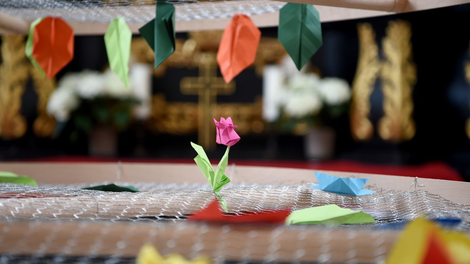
Judging from the image, the white candle seen at [271, 91] is about one foot long.
distance from the gold cross seen at [206, 96] to the white candle seen at [271, 91] is roughly one foot
